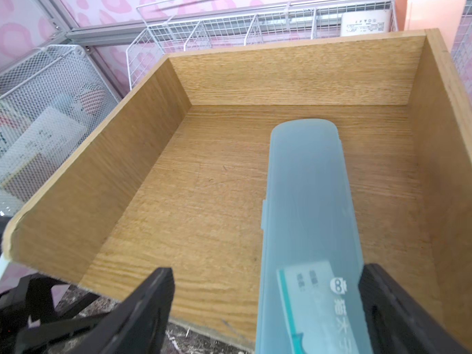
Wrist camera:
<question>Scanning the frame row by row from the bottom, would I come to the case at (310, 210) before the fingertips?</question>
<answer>no</answer>
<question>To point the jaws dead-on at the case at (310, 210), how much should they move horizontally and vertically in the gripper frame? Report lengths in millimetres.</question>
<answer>40 mm right, 43 mm down</answer>
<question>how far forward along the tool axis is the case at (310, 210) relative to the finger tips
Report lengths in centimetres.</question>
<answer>9.2 cm</answer>
